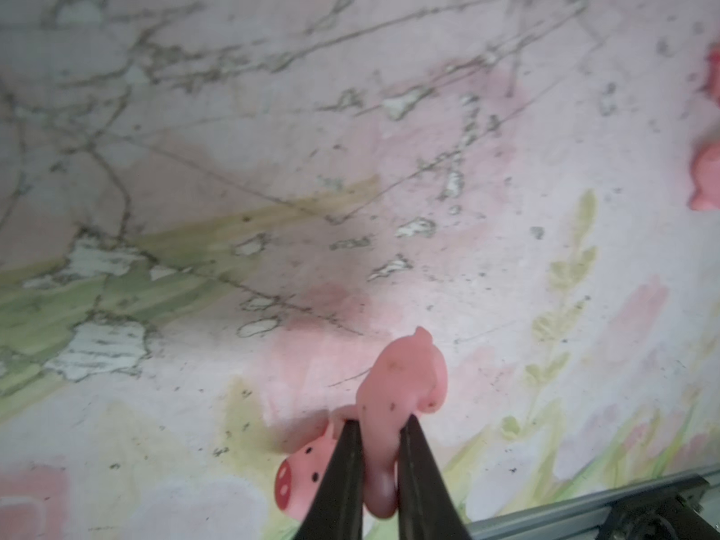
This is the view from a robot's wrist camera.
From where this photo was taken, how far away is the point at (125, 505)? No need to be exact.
Somewhere near 13 cm.
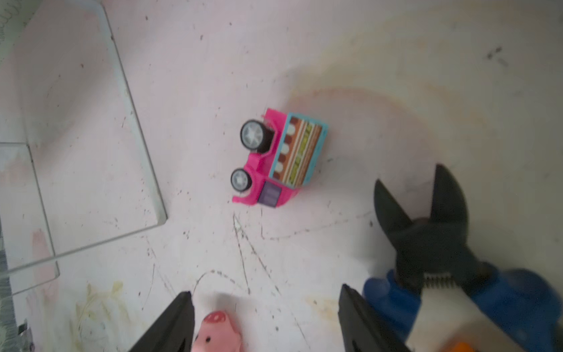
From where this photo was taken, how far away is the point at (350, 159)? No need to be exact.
Somewhere near 11 cm.
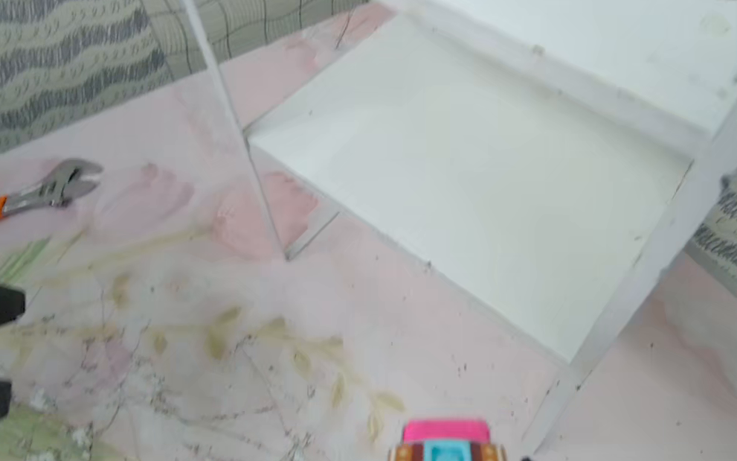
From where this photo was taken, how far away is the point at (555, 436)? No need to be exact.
Somewhere near 41 cm.
